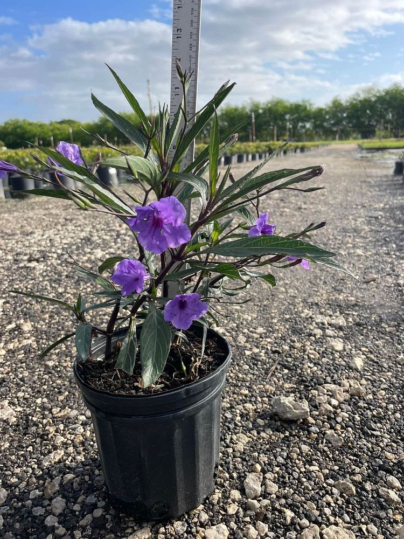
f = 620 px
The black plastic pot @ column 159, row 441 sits 654 millimetres from the camera.
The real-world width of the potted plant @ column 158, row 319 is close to 343 millimetres.
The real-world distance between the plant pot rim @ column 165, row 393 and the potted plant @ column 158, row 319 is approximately 79 millimetres.
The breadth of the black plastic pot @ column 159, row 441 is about 137 millimetres.
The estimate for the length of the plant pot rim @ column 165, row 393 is 162 millimetres.
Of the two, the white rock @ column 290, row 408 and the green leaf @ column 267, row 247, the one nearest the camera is the green leaf.
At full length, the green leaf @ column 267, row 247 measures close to 119 millimetres.
